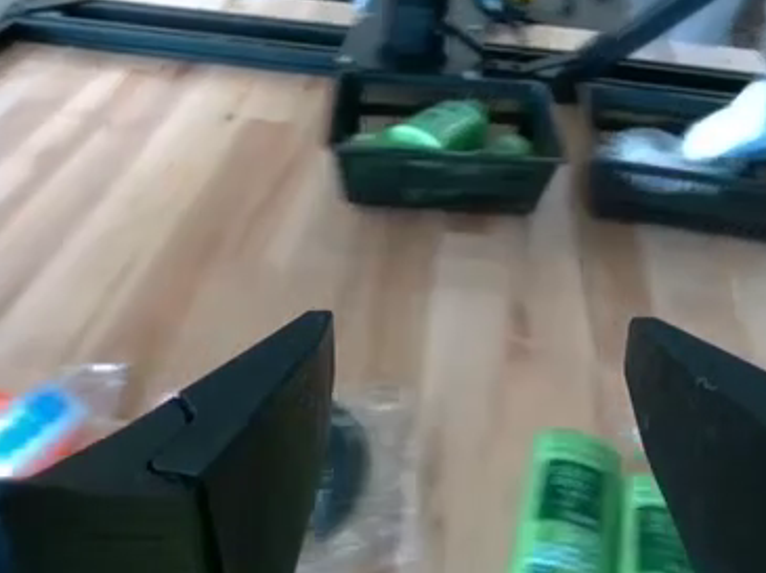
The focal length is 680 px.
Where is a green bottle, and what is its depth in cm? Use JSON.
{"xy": [563, 571], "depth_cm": 25.4}
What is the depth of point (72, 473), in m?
0.059
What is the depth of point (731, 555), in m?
0.078
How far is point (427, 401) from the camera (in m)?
0.338
